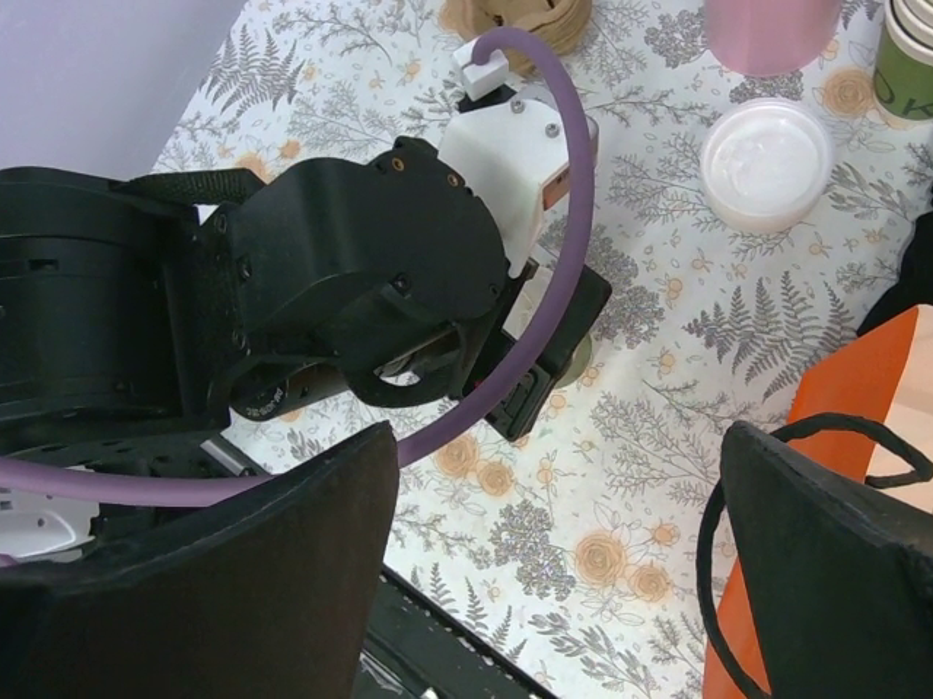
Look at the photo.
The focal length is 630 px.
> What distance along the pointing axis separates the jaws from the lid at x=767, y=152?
around 33.0 centimetres
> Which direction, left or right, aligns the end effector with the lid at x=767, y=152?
right
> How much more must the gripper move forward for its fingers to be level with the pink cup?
around 39.7 centimetres
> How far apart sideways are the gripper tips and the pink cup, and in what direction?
right by 15.2 centimetres
